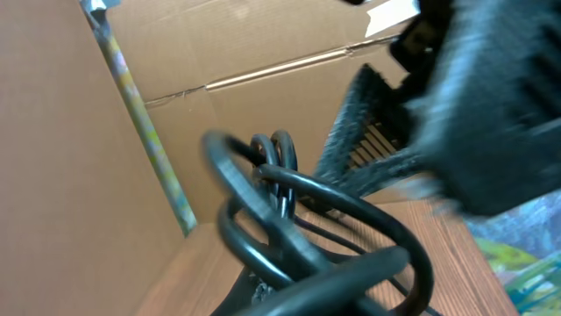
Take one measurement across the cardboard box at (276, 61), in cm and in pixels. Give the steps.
Real size ≈ 64.9 cm
Edge pixels: (152, 118), (369, 20)
Apparent size = √((369 − 152)² + (118 − 20)²) = 238 px
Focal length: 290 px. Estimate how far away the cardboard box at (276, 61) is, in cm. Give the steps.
Distance from the camera = focal length × real size ÷ apparent size = 290 × 64.9 ÷ 238 = 79.1 cm
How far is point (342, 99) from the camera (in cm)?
71.5
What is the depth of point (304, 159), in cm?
80.4
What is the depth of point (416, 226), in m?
0.704
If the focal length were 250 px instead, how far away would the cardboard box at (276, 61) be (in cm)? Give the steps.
Distance from the camera = focal length × real size ÷ apparent size = 250 × 64.9 ÷ 238 = 68.2 cm
